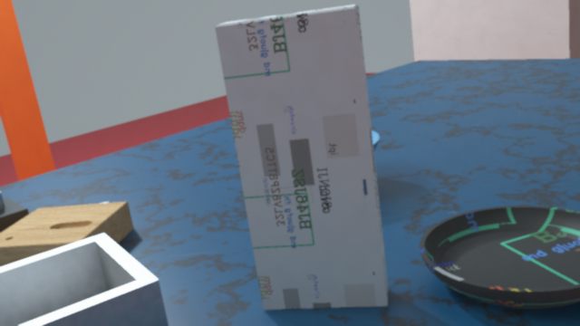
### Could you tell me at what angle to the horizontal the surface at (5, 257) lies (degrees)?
90 degrees

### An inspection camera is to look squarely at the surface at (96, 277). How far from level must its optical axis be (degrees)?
0 degrees

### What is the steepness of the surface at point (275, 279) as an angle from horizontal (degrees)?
90 degrees

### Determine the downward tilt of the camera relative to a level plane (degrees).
16 degrees

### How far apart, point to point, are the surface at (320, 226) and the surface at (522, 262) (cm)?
10.4 cm

